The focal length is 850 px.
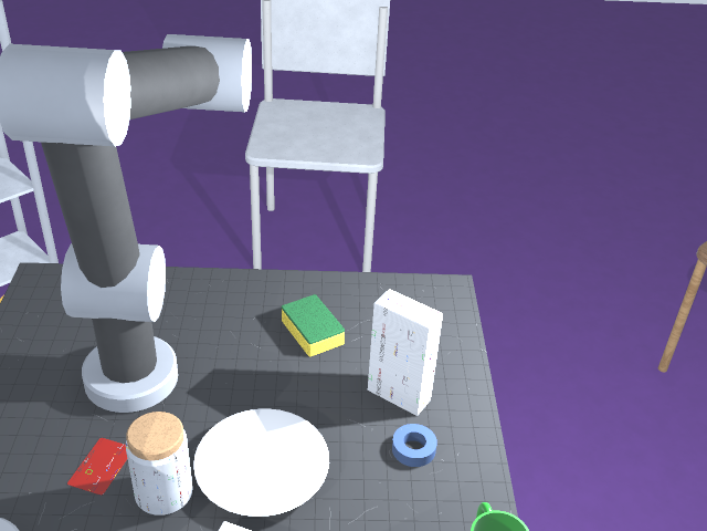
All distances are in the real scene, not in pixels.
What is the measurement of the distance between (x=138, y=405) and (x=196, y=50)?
1.678 feet

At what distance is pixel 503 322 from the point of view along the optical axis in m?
2.811

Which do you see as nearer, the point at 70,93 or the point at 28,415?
the point at 70,93

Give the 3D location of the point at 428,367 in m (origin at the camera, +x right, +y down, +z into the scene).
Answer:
(0.107, 0.146, 1.219)

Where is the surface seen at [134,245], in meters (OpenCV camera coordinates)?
(-0.287, -0.027, 1.114)

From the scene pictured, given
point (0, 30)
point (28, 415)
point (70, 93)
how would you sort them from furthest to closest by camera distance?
1. point (0, 30)
2. point (28, 415)
3. point (70, 93)

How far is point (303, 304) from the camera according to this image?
1401 millimetres

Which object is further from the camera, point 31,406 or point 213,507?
point 31,406

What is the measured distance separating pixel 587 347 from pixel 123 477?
1.901 m

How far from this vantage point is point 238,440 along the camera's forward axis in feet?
3.954

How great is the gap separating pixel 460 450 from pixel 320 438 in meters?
0.200

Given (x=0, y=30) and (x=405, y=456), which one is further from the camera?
(x=0, y=30)

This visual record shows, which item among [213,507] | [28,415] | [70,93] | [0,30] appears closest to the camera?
[70,93]

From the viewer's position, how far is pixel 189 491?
3.669 ft

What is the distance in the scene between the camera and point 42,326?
1.381 metres

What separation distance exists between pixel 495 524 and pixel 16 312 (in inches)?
33.58

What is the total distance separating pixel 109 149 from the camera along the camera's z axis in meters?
0.985

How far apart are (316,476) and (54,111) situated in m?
0.578

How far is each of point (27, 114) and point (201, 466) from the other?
1.703 ft

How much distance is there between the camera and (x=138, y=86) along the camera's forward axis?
1.006 metres

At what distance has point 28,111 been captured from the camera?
35.40 inches

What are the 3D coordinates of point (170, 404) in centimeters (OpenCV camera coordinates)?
(-27.1, 20.5, 126.2)

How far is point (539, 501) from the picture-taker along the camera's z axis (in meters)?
2.253
